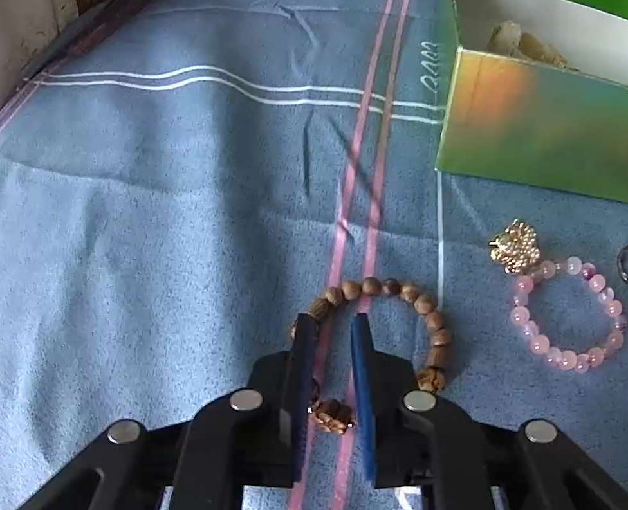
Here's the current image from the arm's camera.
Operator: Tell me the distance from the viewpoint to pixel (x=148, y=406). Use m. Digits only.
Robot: 0.143
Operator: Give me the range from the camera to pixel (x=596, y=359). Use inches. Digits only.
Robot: 5.2
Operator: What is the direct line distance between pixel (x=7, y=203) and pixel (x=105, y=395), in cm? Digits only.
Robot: 16.9
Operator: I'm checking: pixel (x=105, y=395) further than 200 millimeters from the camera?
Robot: no
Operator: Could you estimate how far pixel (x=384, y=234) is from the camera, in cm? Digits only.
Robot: 17.7
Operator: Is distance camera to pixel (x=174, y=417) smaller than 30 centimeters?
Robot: yes
